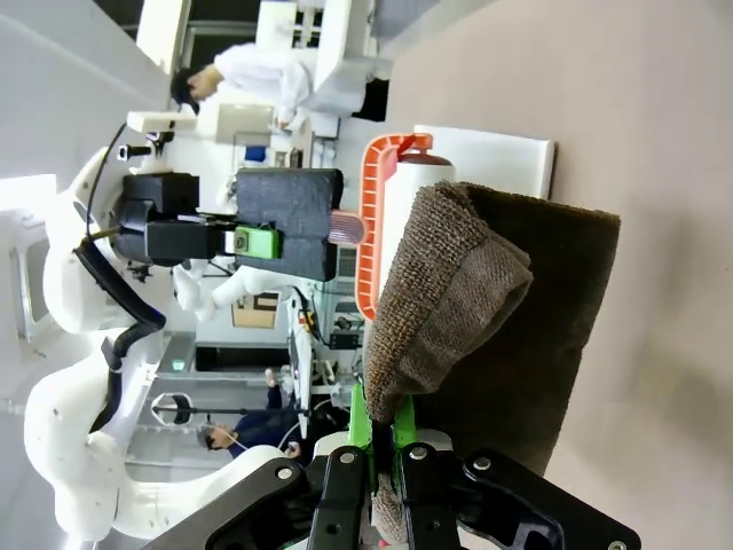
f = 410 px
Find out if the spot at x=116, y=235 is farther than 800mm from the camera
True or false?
false

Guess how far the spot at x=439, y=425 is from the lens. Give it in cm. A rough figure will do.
14cm

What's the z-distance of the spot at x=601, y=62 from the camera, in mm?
231mm

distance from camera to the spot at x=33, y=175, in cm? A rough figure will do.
204cm

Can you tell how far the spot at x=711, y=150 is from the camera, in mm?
158mm

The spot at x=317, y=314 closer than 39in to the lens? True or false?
false

